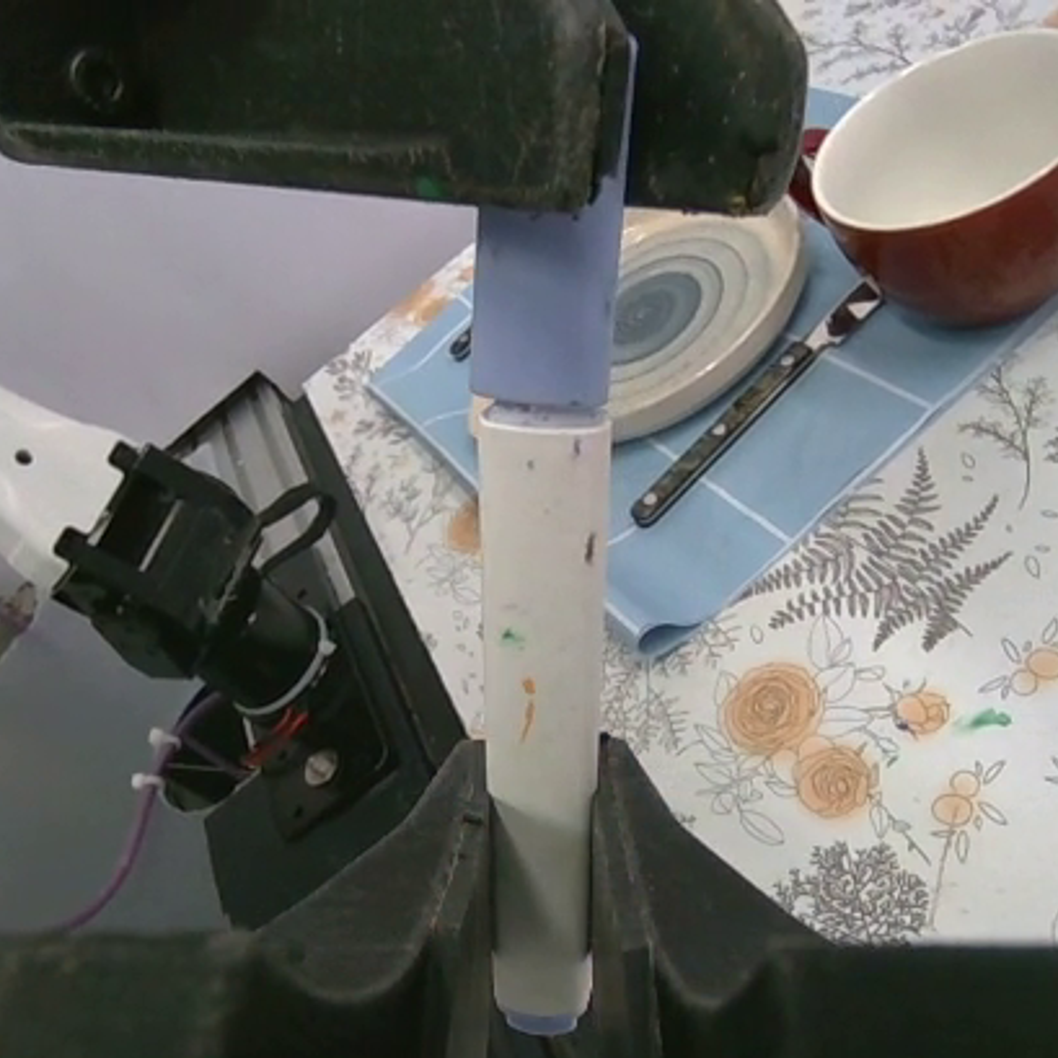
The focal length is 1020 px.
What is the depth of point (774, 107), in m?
0.08
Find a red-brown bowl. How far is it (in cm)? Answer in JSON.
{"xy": [958, 169], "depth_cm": 43.5}
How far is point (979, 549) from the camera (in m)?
0.38
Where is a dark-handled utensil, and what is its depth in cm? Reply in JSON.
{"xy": [764, 399], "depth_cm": 47.5}
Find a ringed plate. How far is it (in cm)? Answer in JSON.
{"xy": [699, 288], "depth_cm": 53.4}
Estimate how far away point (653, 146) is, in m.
0.08
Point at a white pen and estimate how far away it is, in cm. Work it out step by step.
Position in the image: (552, 596)
Endpoints: (483, 559), (605, 565)
Apparent size = sqrt((605 - 483)^2 + (565 - 559)^2) = 122 px
Real size: about 1.2 cm
Depth = focal length * real size / apparent size = 1020 * 1.2 / 122 = 10.0 cm
